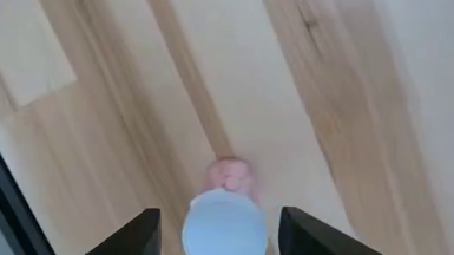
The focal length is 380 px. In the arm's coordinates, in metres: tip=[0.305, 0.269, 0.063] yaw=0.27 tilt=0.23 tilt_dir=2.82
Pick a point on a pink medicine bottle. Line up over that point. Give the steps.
Pink medicine bottle: at (224, 235)
Going straight down, the gripper lands at: (222, 222)
Offset right in the picture ≈ 0.001 m
Offset up in the picture ≈ -0.003 m
Picture right, in the arm's axes = (cos(yaw), sin(yaw)) = (cos(0.27), sin(0.27)) = (0.964, 0.267)
Picture up, in the arm's axes = (-sin(yaw), cos(yaw)) = (-0.267, 0.964)
Move = offset right × picture right + offset up × picture up = 0.001 × (0.964, 0.267) + (-0.003) × (-0.267, 0.964) = (0.002, -0.003) m
Goal = tip + move = (0.305, 0.269) + (0.002, -0.003) = (0.307, 0.266) m
Distance to move = √(0.002² + (-0.003)²) = 0.004 m
Lined up before moving (within 0.02 m)? 0.004 < 0.02, so yes
